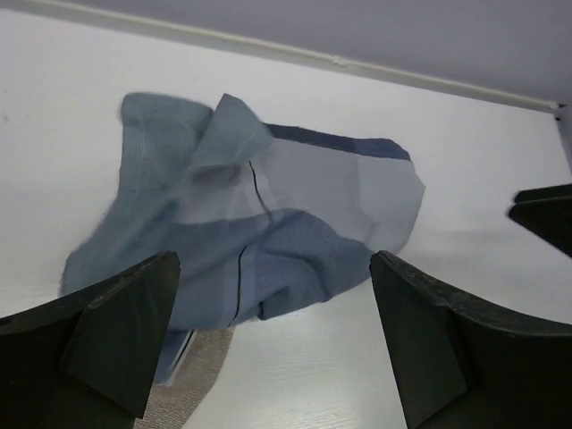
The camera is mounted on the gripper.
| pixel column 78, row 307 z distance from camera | 87 mm |
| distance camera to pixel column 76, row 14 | 419 mm |
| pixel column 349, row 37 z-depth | 518 mm |
